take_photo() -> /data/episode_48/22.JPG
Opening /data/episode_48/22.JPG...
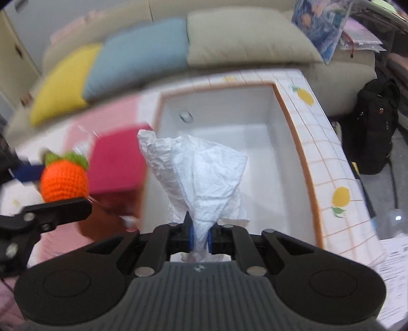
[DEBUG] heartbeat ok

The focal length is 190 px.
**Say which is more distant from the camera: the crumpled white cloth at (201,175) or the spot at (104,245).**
The crumpled white cloth at (201,175)

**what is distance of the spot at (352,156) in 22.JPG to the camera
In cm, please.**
61.7 centimetres

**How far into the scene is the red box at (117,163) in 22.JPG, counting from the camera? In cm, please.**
26.9 centimetres

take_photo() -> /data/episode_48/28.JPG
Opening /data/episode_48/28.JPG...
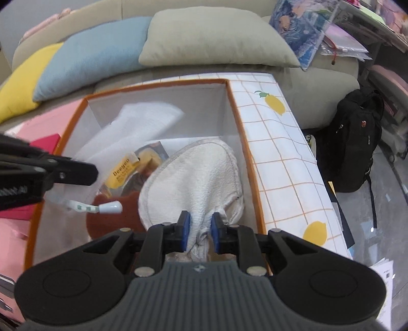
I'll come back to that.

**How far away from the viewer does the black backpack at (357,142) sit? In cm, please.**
50.4 centimetres

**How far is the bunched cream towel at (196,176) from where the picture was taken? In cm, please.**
16.0 centimetres

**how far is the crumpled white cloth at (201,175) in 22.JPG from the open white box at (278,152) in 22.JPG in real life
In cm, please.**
27.6 centimetres

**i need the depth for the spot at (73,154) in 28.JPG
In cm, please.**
21.0 centimetres

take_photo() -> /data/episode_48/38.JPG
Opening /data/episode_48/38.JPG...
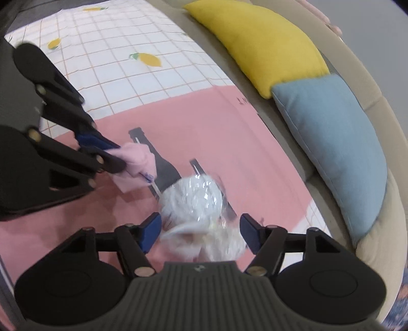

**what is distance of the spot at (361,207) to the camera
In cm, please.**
31.4 centimetres

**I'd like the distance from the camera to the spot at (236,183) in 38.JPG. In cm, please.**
27.6 centimetres

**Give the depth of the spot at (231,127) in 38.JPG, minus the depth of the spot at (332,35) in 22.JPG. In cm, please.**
-11.9 centimetres

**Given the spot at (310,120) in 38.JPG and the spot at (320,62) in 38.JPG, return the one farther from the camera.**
The spot at (320,62) in 38.JPG

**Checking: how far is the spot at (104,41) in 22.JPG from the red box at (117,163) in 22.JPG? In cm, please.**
100.5 centimetres

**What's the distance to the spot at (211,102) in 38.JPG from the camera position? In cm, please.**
32.2 centimetres

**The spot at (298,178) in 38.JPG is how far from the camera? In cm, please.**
34.0 centimetres

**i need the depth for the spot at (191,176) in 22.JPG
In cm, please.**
11.7 centimetres

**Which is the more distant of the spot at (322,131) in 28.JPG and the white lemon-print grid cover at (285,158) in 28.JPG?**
The spot at (322,131) in 28.JPG

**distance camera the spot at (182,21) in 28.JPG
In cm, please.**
44.2 centimetres

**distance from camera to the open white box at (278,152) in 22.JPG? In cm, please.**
34.8 centimetres

